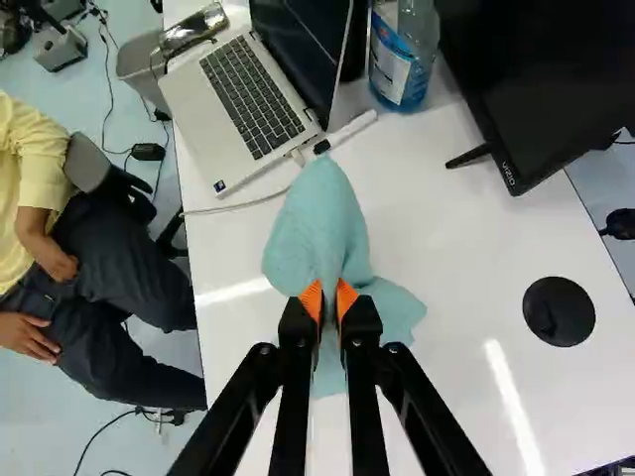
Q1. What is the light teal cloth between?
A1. The gripper's orange tips.

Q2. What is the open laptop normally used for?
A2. It is used for computing tasks such as typing, browsing and running programs.

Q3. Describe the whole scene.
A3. A gripper with orange tips is holding a light teal cloth over a white table. An open laptop, a plastic bottle with a blue label and a black screen are also on the table. A person in a yellow shirt and dark trousers is sitting to the left, near some cables on the floor.

Q4. The spot at (540, 197) closer than 20 cm to the lens? (Y/N)
A4. N.

Q5. Taking depth into account, what's the distance between the spot at (389, 453) and the white table at pixel (456, 268)? Reply in plain English.
A5. It's about 25.3 cm.

Q6. In this image, is the white table at pixel (456, 268) over 20 cm away from the camera? (Y/N)
A6. Y.

